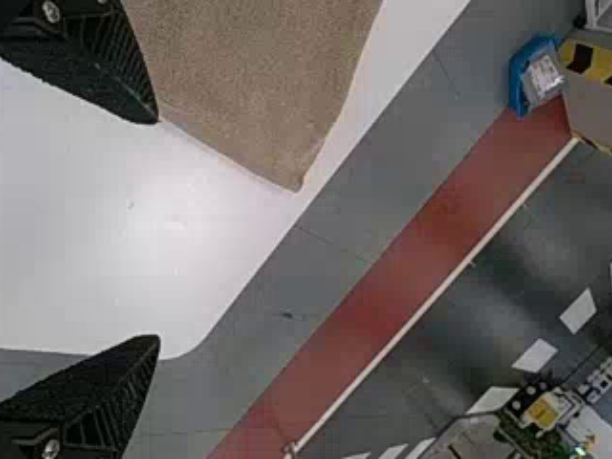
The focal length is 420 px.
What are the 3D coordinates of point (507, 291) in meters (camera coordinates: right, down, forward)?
(1.815, 0.559, 3.646)

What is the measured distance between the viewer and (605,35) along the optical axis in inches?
68.67

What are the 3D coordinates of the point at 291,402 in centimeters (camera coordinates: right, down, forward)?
(-8.6, 108.0, 259.5)

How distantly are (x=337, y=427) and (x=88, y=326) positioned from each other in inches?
129.57

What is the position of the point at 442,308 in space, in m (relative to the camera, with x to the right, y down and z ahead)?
(1.022, 0.592, 3.053)

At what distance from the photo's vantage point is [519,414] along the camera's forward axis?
7146 millimetres

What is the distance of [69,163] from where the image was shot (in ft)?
0.941

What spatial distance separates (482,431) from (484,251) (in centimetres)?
513.7

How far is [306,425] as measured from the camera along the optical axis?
115.89 inches

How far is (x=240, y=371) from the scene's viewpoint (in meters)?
2.080

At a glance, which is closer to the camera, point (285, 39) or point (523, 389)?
point (285, 39)

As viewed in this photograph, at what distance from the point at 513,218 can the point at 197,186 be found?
9.466 feet

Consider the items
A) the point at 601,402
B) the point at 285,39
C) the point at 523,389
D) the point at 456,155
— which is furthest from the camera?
the point at 601,402

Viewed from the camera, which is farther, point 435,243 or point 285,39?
point 435,243

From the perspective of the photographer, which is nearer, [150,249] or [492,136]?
[150,249]

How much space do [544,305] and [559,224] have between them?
1661 millimetres

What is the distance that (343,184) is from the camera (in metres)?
1.667

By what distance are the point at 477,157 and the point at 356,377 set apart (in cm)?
172.0

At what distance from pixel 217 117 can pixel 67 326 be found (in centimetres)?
22.2

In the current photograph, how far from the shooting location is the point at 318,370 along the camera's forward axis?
99.53 inches

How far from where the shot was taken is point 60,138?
275mm

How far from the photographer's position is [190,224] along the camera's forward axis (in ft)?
1.204

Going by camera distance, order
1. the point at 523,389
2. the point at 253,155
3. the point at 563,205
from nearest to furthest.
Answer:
1. the point at 253,155
2. the point at 563,205
3. the point at 523,389
